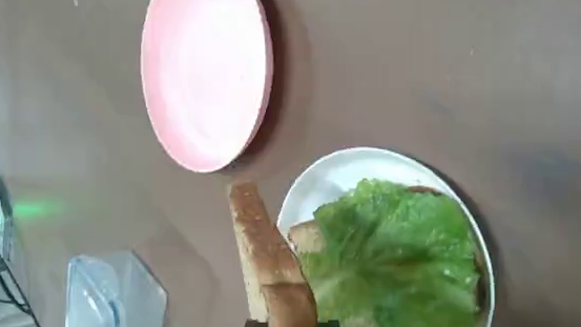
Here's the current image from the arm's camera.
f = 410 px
1. In a left-right mirrored copy of this photo, which side shows the green lettuce leaf, left or right?
left
2. If the green lettuce leaf were pushed sideways toward the image's middle, would it go right or left?
left
